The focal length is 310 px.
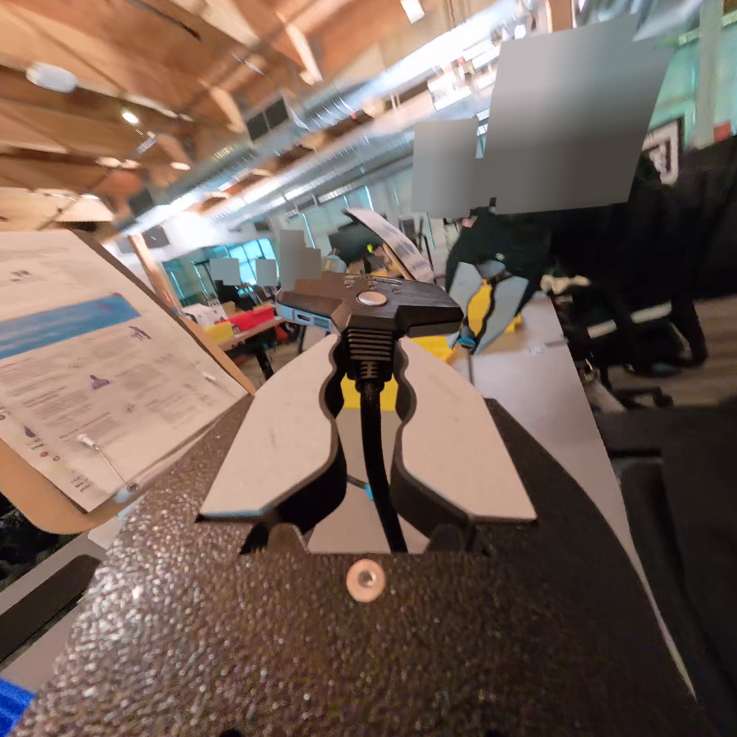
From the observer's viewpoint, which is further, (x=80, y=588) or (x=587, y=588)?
(x=80, y=588)

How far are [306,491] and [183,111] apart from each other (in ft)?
14.457

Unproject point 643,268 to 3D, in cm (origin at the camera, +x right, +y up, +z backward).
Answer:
(32.7, 11.9, -36.8)

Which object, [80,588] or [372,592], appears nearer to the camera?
[372,592]

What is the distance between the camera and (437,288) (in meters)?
0.183

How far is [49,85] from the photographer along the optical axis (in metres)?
2.532

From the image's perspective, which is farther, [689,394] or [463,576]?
[689,394]

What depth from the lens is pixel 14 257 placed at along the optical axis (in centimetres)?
47.0

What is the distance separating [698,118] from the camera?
348.6 cm

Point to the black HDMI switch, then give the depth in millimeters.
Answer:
(370,303), 157 millimeters

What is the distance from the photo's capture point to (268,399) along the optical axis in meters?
0.092

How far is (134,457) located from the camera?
1.357 feet

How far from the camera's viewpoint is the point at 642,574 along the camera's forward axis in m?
0.243

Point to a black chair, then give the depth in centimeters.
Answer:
(658, 339), 99.8 centimeters

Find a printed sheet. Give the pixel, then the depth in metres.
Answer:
[99,359], 0.456 metres

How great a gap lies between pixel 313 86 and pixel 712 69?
417.8 cm

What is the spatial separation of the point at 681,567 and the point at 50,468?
60.9 centimetres

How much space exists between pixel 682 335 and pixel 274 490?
135.8 centimetres

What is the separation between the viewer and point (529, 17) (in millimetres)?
2874

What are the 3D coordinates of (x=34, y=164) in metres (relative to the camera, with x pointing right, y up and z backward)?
(-4.448, 2.714, -4.120)
